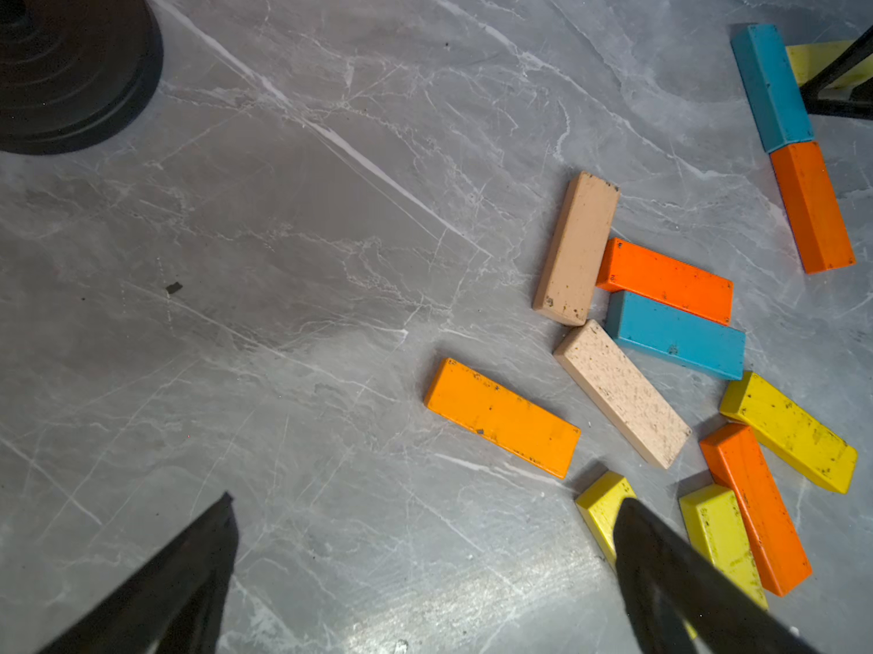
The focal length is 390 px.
The orange block at 732,450 sits on which side of the fingers, left or right? Answer in JSON.
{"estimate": "right"}

Distance of the blue block at 647,325 from the lens? (in cm) Roughly is fine. Answer in JSON.
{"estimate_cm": 24}

Is the blue block at 647,325 leftward or rightward of the gripper? Answer in JSON.
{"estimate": "right"}

Question for the scene: gripper goes 4.7 centimeters ahead in its facing direction — is the orange block at 732,450 still beyond it? Answer in JSON.
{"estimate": true}

side-to-side offset of the orange-yellow block at 466,397 from fingertips
(in cm) Roughly is fine. Answer in JSON. Positive means right.
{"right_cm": 2}

tcp to the orange-yellow block at 466,397 along the approach axis, how far
(in cm) Roughly is fine. Answer in JSON.
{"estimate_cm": 10}

